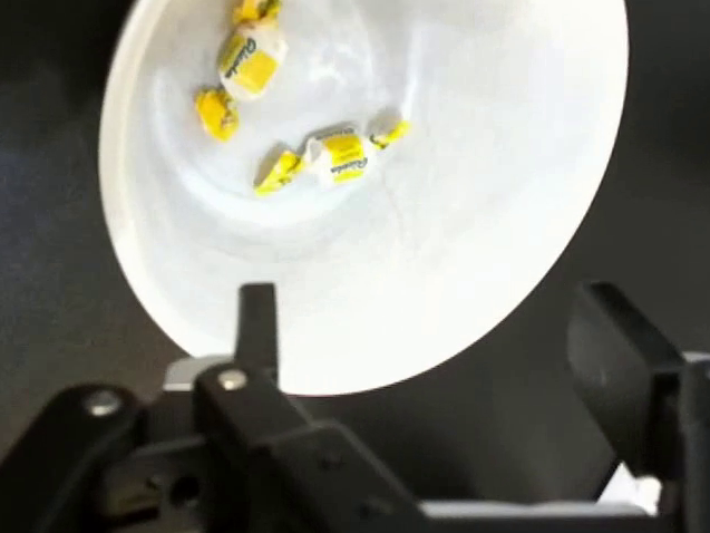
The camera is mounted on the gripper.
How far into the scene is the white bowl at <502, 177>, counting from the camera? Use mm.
286
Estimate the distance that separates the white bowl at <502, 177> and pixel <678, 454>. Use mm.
183
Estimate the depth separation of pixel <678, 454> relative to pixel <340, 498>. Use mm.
22
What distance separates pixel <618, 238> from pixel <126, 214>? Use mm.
288
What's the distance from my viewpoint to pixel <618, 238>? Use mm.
417
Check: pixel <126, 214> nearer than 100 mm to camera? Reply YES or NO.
NO.
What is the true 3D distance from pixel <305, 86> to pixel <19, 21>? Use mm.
93
